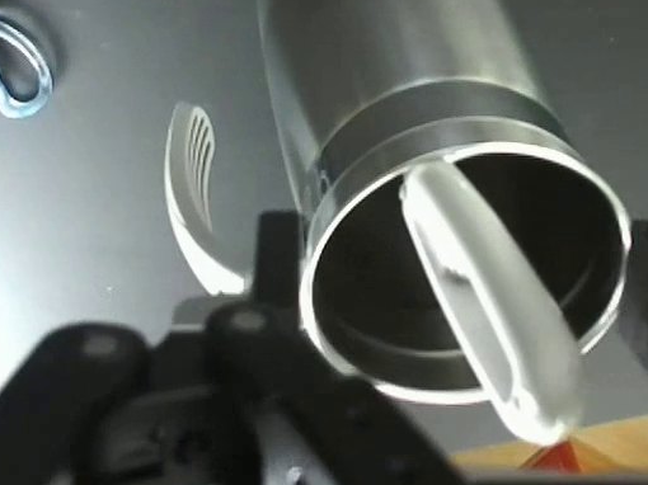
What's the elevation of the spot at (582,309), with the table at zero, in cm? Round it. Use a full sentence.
Relative to the table, the height of the spot at (582,309) is 23 centimetres.
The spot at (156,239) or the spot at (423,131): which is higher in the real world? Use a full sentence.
The one that's higher is the spot at (423,131).
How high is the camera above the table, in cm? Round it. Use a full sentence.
The camera is 42 centimetres above the table.
